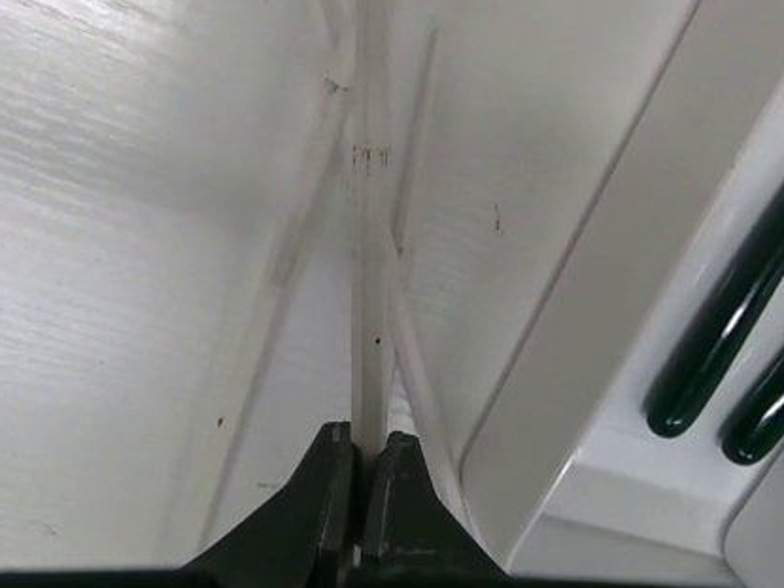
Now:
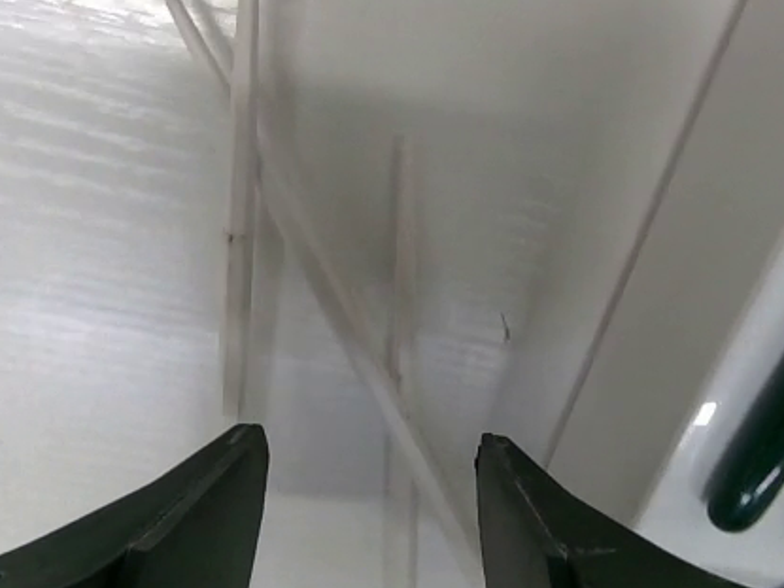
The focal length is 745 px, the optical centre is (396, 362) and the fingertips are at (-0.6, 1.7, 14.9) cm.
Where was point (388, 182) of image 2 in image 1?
[422, 58]
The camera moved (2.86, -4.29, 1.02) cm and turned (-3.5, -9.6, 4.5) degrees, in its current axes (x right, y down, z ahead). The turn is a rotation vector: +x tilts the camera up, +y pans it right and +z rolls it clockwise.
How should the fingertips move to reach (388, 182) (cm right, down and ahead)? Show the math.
In image 1: (422, 58)
Lens distortion: small
With the camera's turn undone = (422, 58) rotated by (3.5, 9.6, -4.5) degrees = (524, -9)
Parallax in y = -9 - 182 = -191 px
Pixels from centre = -9 - 362 = -371 px
Depth = (focal length * move down - pixels from centre * move ahead) / parallax = (745 * (-4.29) - (-371) * 1.02) / (-191) = (-3196.05 - (-378.42)) / (-191) = -2817.63 / (-191) = 14.8 cm
Right of the camera = (x - centre x) * depth / focal length = (388 - 396) * 14.8 / 745 = -0.2 cm
Down from the camera = (y - centre y) * depth / focal length = (182 - 362) * 14.8 / 745 = -3.6 cm
From the fingertips = (right, down, depth) - fingertips = (-0.2, -3.6, 14.8) - (-0.6, 1.7, 14.9) = (0.4, -5.3, -0.1) cm
Is that point where the fingertips would close? no
